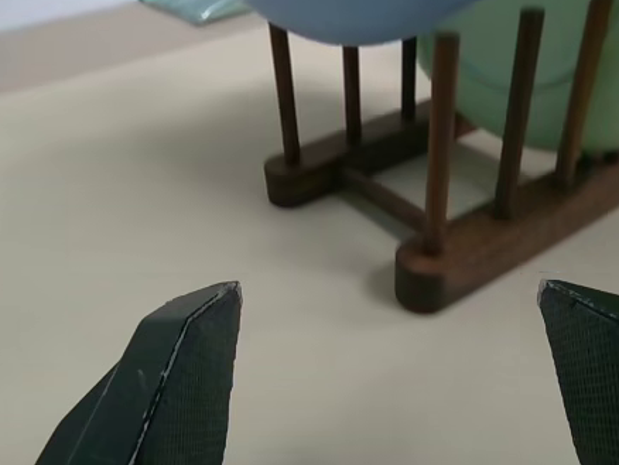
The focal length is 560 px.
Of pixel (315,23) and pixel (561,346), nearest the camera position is pixel (561,346).
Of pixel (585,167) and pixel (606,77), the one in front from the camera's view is pixel (606,77).
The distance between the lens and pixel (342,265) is 227 mm.
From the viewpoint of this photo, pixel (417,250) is 200 mm away.
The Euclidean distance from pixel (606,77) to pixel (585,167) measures 48 mm.
